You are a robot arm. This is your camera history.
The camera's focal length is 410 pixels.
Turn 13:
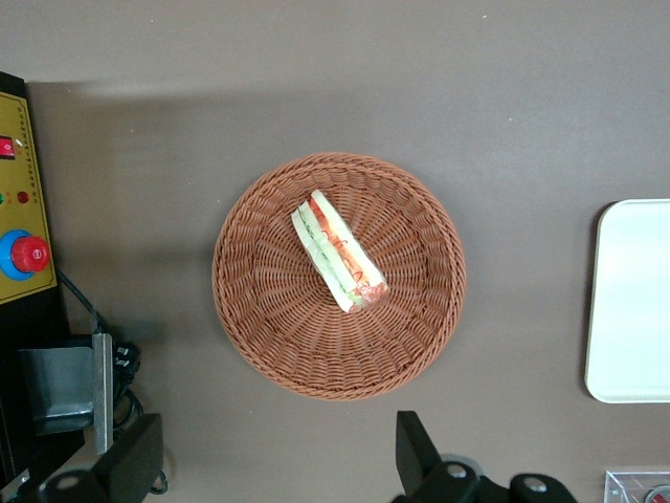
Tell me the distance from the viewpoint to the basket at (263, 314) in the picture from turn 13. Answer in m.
Roughly 0.525 m from the viewpoint.

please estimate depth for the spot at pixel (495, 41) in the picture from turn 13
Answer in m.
0.471 m or so.

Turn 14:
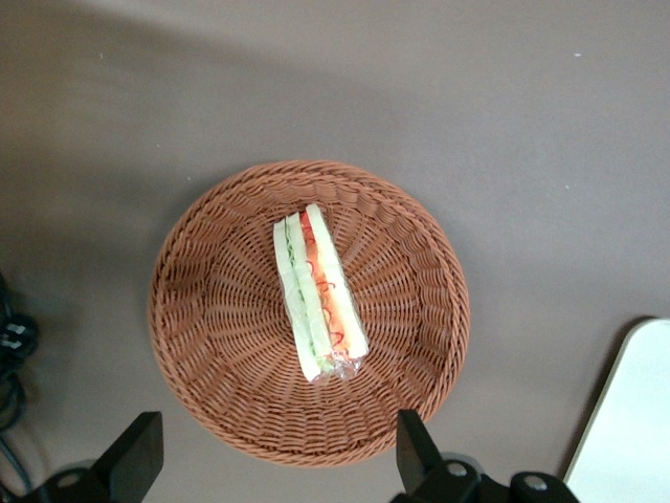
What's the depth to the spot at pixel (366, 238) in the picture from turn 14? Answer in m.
About 0.391 m.

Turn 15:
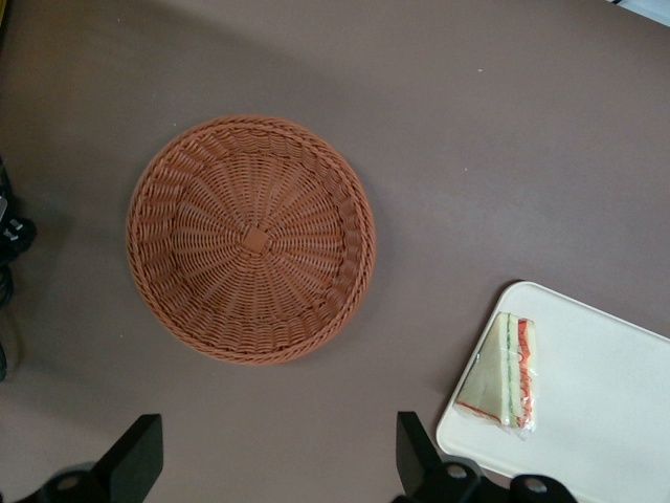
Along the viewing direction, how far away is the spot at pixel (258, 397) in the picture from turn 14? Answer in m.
That's 0.431 m.

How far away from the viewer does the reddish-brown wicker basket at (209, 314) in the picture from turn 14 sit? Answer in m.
Close to 0.414 m.

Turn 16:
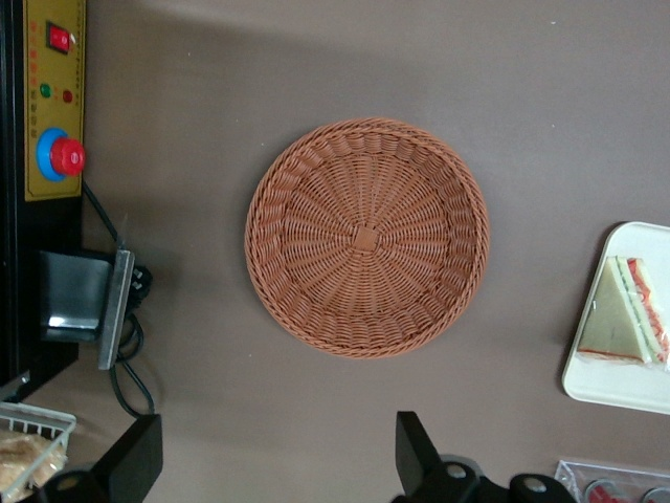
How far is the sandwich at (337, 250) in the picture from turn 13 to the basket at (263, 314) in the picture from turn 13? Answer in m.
Just about 0.164 m.

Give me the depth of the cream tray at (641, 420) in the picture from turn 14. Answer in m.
Around 0.433 m.

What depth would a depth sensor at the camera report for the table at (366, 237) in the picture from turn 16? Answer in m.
It's about 0.529 m away.

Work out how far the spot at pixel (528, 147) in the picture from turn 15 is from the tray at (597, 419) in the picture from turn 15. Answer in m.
About 0.382 m apart.

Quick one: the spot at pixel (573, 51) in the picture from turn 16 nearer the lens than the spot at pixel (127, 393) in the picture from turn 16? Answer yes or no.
yes

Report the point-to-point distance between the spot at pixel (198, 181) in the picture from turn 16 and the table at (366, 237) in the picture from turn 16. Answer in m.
They're about 0.230 m apart.

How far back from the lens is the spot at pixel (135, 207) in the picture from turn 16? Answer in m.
I'd estimate 0.532 m.

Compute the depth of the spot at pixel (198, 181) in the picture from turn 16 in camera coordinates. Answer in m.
About 0.525 m from the camera.

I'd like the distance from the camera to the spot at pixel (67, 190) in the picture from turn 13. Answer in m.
0.519 m, roughly.

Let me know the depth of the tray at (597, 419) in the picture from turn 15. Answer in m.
It's roughly 0.556 m from the lens.

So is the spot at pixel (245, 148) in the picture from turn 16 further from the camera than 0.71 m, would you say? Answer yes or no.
no

